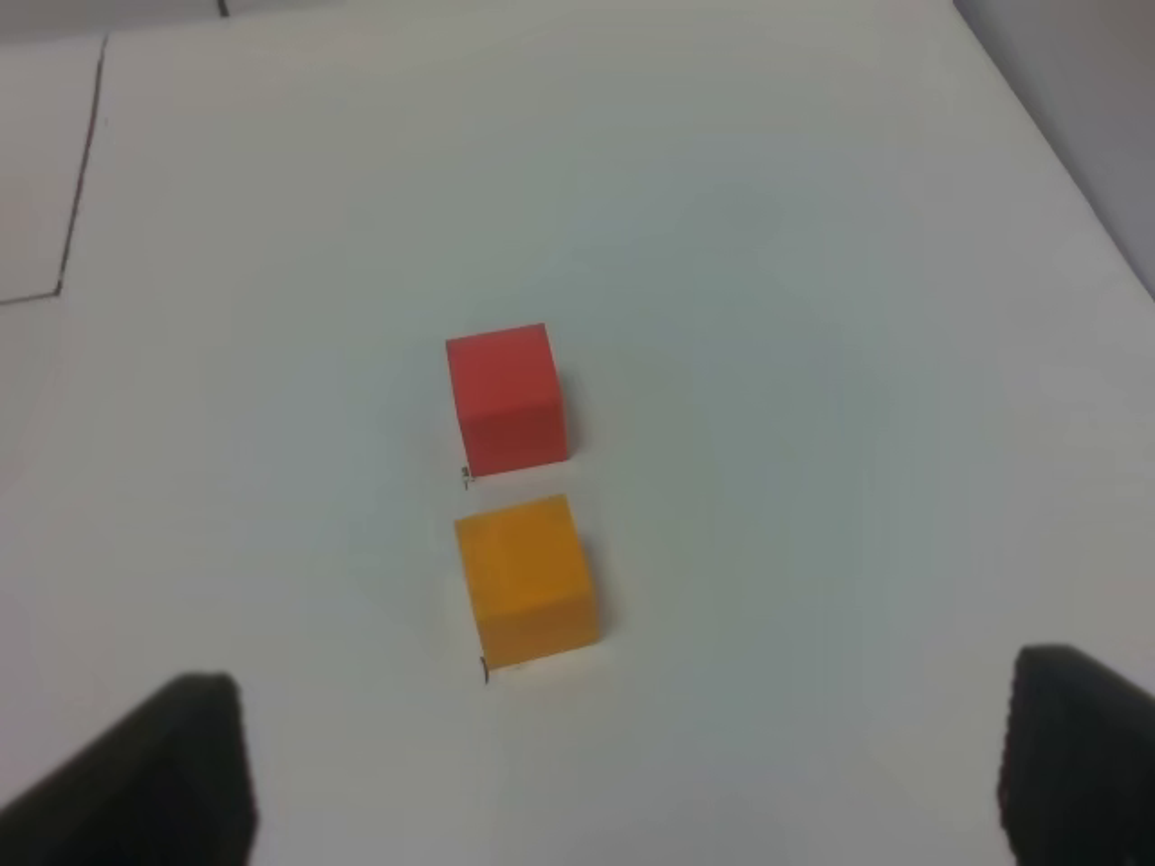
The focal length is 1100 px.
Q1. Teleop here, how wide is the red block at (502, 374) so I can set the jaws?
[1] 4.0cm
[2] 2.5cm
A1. [1]

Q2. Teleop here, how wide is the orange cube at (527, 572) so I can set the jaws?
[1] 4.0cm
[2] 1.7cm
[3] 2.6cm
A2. [1]

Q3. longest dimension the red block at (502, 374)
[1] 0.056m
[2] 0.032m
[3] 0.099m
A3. [1]

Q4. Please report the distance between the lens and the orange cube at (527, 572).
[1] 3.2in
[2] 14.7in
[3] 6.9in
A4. [2]

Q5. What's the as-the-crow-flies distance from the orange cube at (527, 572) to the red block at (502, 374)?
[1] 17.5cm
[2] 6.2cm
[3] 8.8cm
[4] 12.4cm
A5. [3]

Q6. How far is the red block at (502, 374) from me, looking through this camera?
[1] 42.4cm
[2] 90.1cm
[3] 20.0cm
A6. [1]

